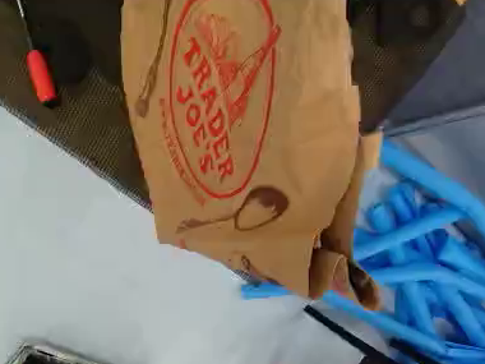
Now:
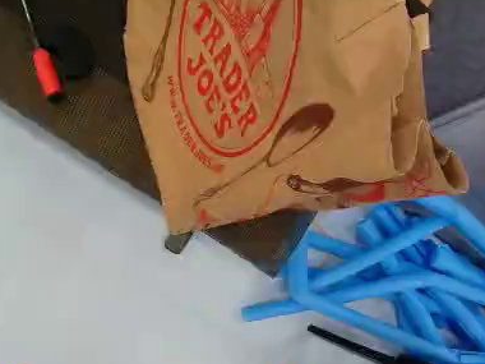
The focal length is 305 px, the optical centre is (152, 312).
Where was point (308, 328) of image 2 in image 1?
[305, 309]
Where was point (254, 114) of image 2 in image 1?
[231, 167]
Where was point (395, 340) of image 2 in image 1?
[385, 328]
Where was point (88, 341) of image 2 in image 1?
[91, 308]
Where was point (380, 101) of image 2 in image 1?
[313, 226]
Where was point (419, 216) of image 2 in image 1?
[437, 203]
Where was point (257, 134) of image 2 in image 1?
[232, 187]
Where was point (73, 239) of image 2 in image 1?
[78, 208]
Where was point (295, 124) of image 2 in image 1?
[260, 196]
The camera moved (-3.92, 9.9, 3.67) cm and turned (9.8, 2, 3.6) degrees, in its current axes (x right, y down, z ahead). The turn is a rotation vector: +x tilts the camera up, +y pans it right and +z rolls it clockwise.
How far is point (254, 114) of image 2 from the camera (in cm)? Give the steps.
Same point in image 1: (231, 167)
Lens distortion: small
Corrected for the turn = (231, 167) rotated by (-9.8, -2, -3.6) degrees = (208, 224)
Disparity in y = 224 - 114 = 110 px
Pixels from centre = 224 - 312 = -88 px
Depth = (focal length × move down - pixels from centre × move ahead) / disparity = (305 × 9.9 - (-88) × 3.67) / 110 = (3019.5 - (-322.96)) / 110 = 3342.46 / 110 = 30.4 cm
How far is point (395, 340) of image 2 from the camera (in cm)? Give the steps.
Same point in image 1: (385, 328)
Lens distortion: small
Corrected for the turn = (385, 328) rotated by (-9.8, -2, -3.6) degrees = (375, 366)
Disparity in y = 366 - 340 = 26 px
Pixels from centre = 366 - 312 = 54 px
Depth = (focal length × move down - pixels from centre × move ahead) / disparity = (305 × 9.9 - 54 × 3.67) / 26 = (3019.5 - 198.18) / 26 = 2821.32 / 26 = 108.5 cm
